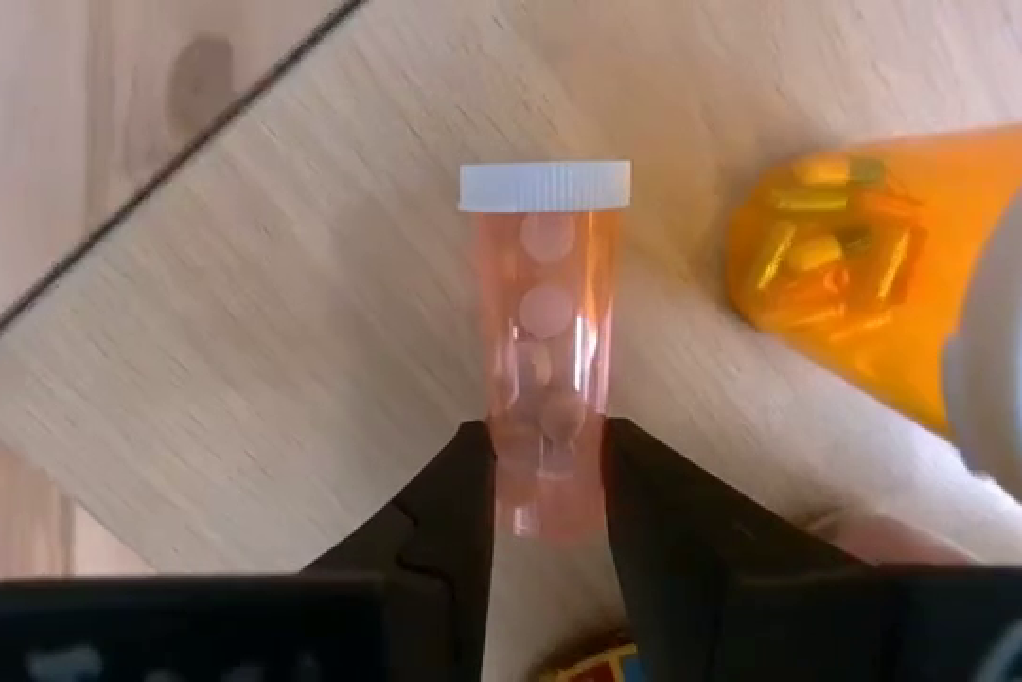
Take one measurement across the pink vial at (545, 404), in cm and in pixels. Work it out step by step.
Physical size ≈ 6.3 cm
Edge pixels: (545, 163), (545, 537)
Size in pixels = 537 − 163 = 374 px
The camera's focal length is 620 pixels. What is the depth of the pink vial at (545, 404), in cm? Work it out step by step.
Depth = focal length × physical size / size in pixels = 620 × 6.3 / 374 = 10.4 cm
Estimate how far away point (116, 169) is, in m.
0.17
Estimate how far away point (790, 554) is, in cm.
6.1
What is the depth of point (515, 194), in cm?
9.7
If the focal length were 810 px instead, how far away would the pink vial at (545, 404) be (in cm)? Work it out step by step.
Depth = focal length × physical size / size in pixels = 810 × 6.3 / 374 = 13.6 cm
